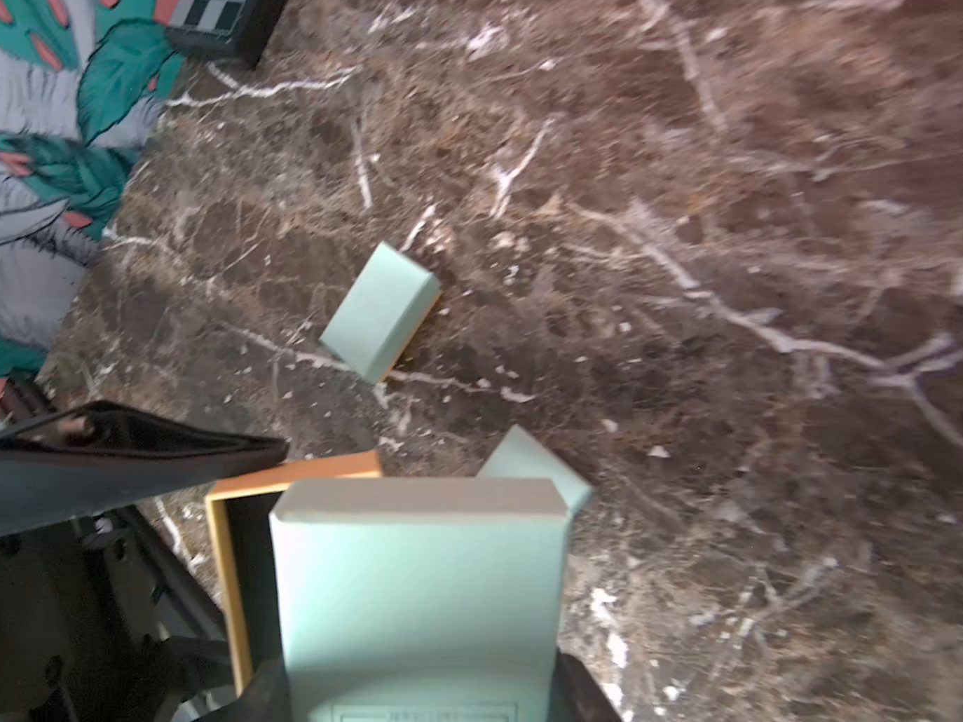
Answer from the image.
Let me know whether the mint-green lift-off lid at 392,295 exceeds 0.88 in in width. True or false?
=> true
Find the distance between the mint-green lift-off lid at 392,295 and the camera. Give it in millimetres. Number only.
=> 323
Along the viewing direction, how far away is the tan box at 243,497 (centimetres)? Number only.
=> 14.4
